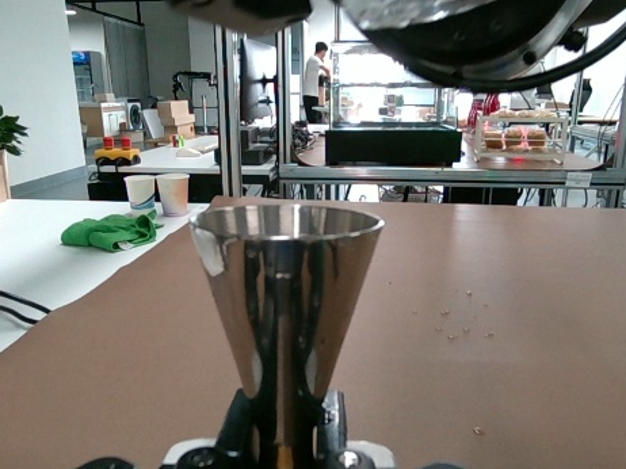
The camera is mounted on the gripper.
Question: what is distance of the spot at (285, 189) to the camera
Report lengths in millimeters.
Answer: The spot at (285, 189) sits about 1900 millimeters away.

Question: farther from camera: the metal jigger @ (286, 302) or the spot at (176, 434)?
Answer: The spot at (176, 434), it's more distant.

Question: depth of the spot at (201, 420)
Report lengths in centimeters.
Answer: 43.3 centimeters or so.

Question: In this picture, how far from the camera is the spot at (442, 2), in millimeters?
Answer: About 197 millimeters.

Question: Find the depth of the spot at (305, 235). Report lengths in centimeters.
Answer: Somewhere near 13.7 centimeters.

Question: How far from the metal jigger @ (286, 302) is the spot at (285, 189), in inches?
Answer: Roughly 71.0 inches in a straight line.

